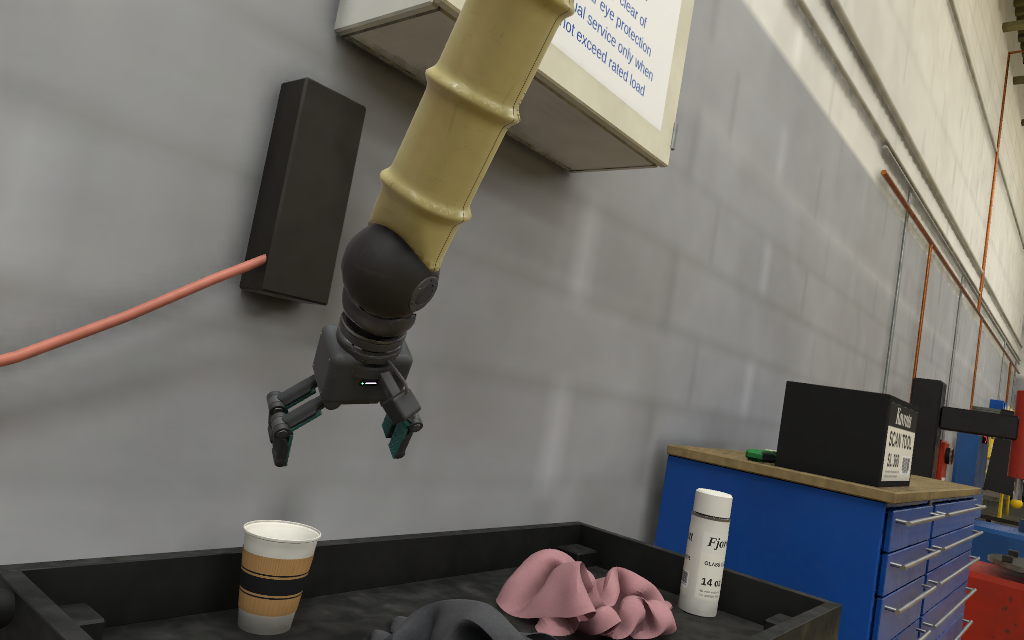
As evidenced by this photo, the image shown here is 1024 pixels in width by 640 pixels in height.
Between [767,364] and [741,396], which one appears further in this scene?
[767,364]

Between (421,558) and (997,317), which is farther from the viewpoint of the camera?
(997,317)

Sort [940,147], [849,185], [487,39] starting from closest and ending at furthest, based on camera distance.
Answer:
[487,39], [849,185], [940,147]

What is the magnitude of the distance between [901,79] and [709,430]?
7.953 feet

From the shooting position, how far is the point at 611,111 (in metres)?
1.158

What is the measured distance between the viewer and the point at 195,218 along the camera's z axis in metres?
0.873

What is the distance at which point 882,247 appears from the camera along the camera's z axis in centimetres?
344.3

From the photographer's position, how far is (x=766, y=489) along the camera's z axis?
1.633 m

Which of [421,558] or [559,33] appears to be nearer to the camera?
[559,33]

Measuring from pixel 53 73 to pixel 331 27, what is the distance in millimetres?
371

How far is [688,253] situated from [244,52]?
4.202 feet

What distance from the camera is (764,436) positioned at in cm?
242.5

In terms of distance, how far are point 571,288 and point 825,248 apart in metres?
1.696

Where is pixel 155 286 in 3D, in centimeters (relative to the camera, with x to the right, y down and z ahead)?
(-42.1, -4.0, 84.3)

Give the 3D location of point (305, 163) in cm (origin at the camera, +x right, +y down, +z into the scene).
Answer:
(-26.5, -20.1, 91.5)

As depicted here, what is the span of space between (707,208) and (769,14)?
707 millimetres

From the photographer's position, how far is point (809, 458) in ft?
5.278

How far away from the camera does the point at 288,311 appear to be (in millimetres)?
982

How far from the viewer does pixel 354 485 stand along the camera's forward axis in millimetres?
1094

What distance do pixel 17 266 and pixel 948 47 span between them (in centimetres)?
496.6

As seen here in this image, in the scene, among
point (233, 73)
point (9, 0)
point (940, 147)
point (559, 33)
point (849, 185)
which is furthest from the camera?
point (940, 147)

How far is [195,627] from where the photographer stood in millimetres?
804

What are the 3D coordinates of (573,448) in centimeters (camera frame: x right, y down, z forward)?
(13.3, 27.8, 154.4)
